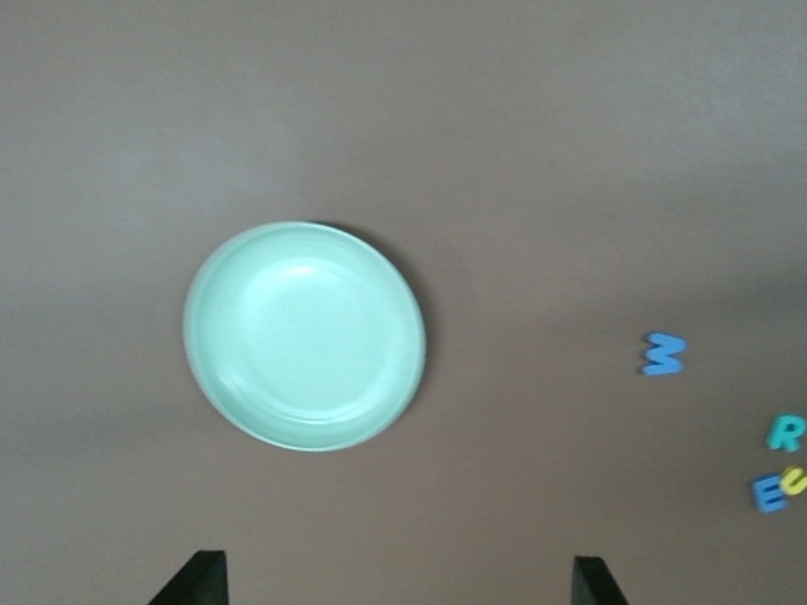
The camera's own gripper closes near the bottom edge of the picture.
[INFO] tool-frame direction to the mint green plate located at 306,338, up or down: up
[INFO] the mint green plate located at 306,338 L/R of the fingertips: left
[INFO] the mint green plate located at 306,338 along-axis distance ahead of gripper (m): 0.356
